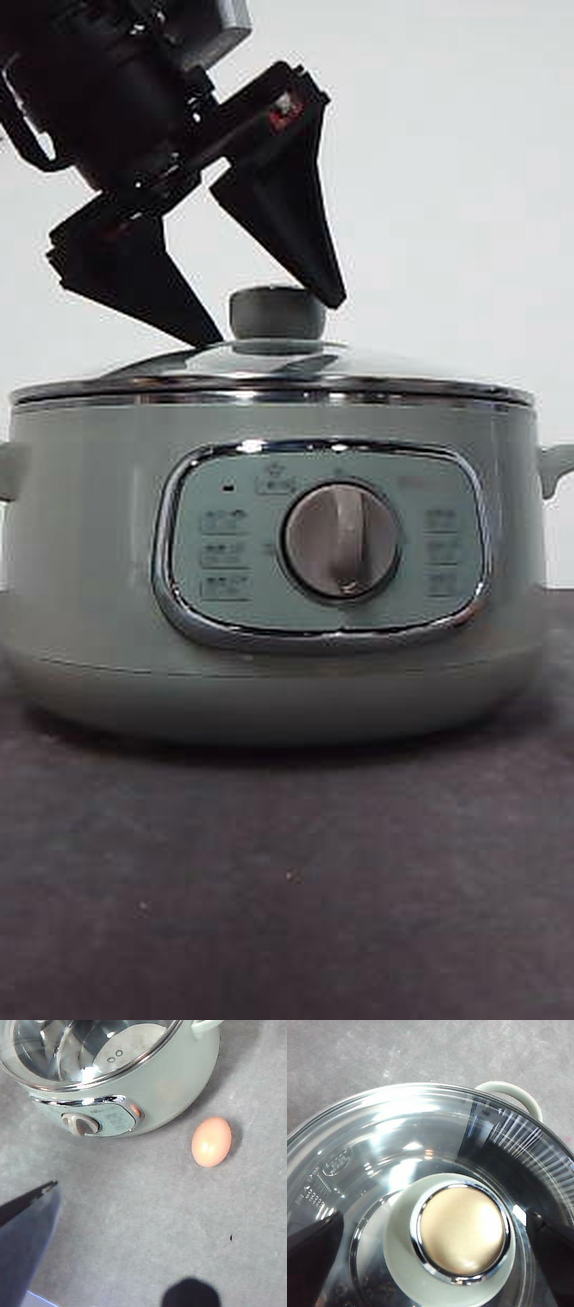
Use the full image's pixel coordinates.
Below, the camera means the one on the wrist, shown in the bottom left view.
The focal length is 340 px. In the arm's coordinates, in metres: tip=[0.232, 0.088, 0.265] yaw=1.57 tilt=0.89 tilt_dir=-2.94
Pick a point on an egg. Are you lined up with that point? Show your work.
Egg: at (211, 1142)
Spot straight below the gripper: (242, 1265)
Gap right in the image ≈ -0.021 m
Gap up in the image ≈ 0.120 m
Image right, in the arm's axes = (cos(yaw), sin(yaw)) = (cos(1.57), sin(1.57)) = (0.001, 1.000)
Image up, in the arm's axes = (-sin(yaw), cos(yaw)) = (-1.000, 0.001)
Move = gap right * image right + gap up * image up = -0.021 * (0.001, 1.000) + 0.120 * (-1.000, 0.001) = (-0.120, -0.021) m
Goal = tip + move = (0.232, 0.088) + (-0.120, -0.021) = (0.112, 0.067) m
Distance to move = sqrt((-0.120)^2 + (-0.021)^2) = 0.122 m
Lined up (within 0.02 m)? 0.122 >= 0.02, so no
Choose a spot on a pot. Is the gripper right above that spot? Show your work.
Pot: at (158, 1087)
Spot straight below the gripper: (242, 1265)
Gap right in the image ≈ -0.066 m
Gap up in the image ≈ 0.160 m
Image right, in the arm's axes = (cos(yaw), sin(yaw)) = (cos(1.57), sin(1.57)) = (0.001, 1.000)
Image up, in the arm's axes = (-sin(yaw), cos(yaw)) = (-1.000, 0.001)
Move = gap right * image right + gap up * image up = -0.066 * (0.001, 1.000) + 0.160 * (-1.000, 0.001) = (-0.160, -0.066) m
Goal = tip + move = (0.232, 0.088) + (-0.160, -0.066) = (0.072, 0.022) m
Distance to move = sqrt((-0.160)^2 + (-0.066)^2) = 0.173 m
Lined up (within 0.02 m)? 0.173 >= 0.02, so no
